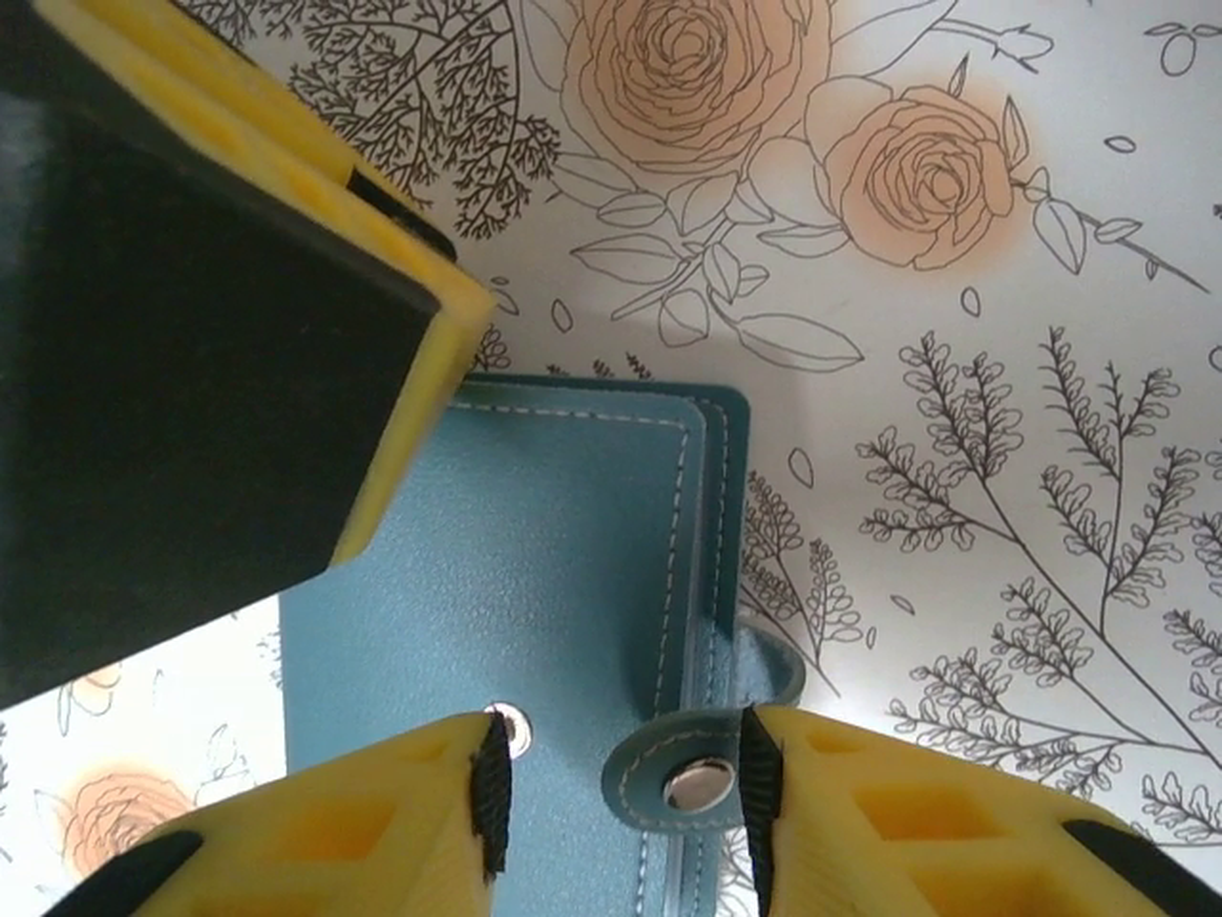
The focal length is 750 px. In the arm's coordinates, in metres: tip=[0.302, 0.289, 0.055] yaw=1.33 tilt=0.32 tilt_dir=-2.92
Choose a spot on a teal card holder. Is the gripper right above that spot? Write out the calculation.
Teal card holder: pixel (548, 564)
Spot straight below the gripper: (626, 741)
Offset right in the image ≈ -0.014 m
Offset up in the image ≈ 0.017 m
Image right, in the arm's axes = (cos(yaw), sin(yaw)) = (cos(1.33), sin(1.33)) = (0.238, 0.971)
Image up, in the arm's axes = (-sin(yaw), cos(yaw)) = (-0.971, 0.238)
Move = offset right × image right + offset up × image up = -0.014 × (0.238, 0.971) + 0.017 × (-0.971, 0.238) = (-0.020, -0.010) m
Target = tip + move = (0.302, 0.289) + (-0.020, -0.010) = (0.282, 0.279) m
Length of the move = √((-0.020)² + (-0.010)²) = 0.022 m
Lined up (within 0.02 m)? 0.022 ≥ 0.02, so no
